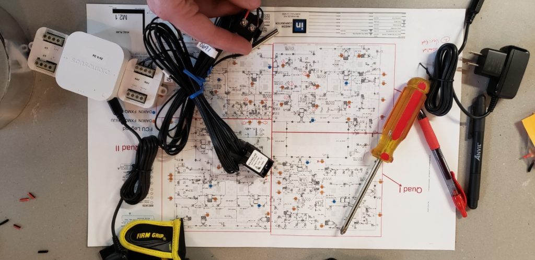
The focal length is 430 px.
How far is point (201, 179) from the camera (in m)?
0.525
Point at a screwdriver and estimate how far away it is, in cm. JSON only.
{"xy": [393, 133], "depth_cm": 49.3}
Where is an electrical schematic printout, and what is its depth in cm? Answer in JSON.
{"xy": [293, 127], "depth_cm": 52.3}
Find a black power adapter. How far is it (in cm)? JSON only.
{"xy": [502, 69], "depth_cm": 50.2}
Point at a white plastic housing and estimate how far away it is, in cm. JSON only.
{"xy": [91, 66], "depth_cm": 47.2}
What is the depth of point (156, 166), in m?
0.523
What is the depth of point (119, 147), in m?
0.522
